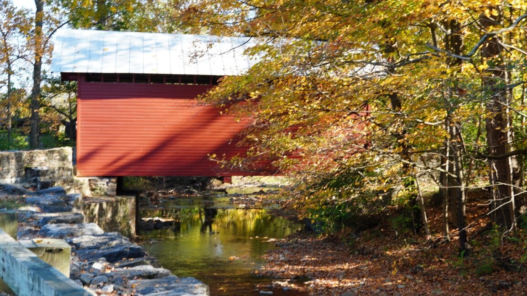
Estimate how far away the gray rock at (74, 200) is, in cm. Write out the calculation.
Edges: (66, 199), (81, 199)
True size ≈ 30.4 cm
Size in the image = 81 - 66 = 15 px
Focal length ≈ 540 px
Depth = focal length · true size / size in the image = 540 · 30.4 / 15 = 1094.4 cm
